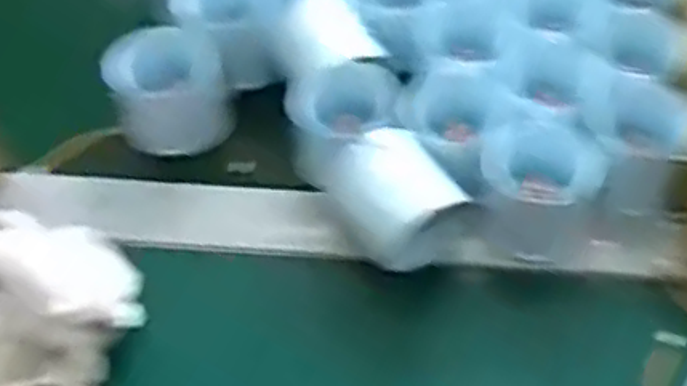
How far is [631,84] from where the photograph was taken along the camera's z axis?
19.22 inches

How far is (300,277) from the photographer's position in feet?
1.616

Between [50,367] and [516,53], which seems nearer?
[50,367]

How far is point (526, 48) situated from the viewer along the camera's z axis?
52.5 cm

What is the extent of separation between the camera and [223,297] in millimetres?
471

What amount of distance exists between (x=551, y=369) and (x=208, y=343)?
0.678 ft

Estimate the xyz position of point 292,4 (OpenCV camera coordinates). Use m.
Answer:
(-0.029, -0.111, 0.551)

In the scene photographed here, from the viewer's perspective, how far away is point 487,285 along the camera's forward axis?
0.538m

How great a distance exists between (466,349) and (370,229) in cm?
12.7

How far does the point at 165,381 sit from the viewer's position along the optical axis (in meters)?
0.465

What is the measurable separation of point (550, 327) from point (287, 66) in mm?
216

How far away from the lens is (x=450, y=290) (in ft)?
1.744

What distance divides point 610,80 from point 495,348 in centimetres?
16.9

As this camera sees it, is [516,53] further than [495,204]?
Yes

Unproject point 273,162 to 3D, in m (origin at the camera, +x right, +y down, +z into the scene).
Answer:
(-0.040, -0.018, 0.546)

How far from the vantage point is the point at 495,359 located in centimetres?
54.5

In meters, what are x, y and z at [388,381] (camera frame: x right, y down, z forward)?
(0.026, 0.106, 0.529)

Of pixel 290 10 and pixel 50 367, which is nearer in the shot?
pixel 50 367

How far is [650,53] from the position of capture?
1.680 feet

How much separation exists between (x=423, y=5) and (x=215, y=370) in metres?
0.239

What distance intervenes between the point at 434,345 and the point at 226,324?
127 millimetres
